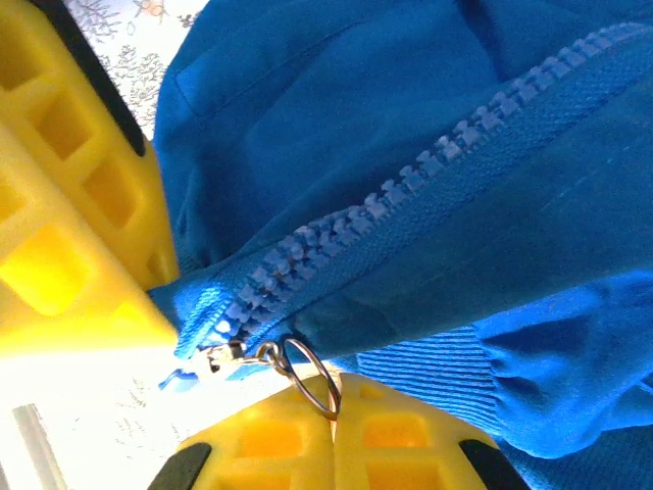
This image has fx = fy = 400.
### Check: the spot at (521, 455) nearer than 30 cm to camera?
Yes

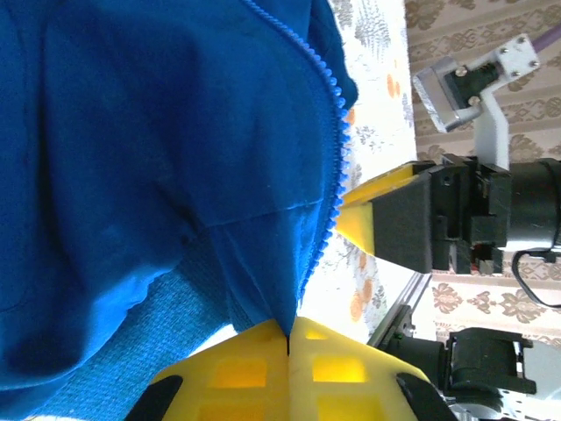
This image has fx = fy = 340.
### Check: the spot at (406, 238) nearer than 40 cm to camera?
Yes

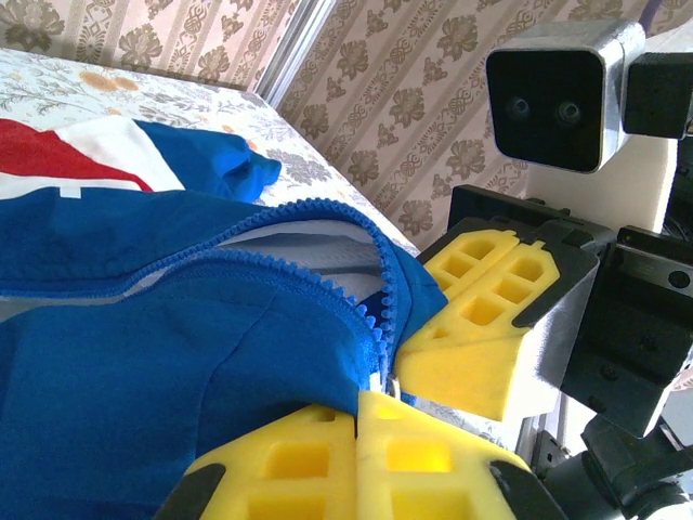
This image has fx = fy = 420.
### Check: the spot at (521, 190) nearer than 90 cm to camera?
Yes

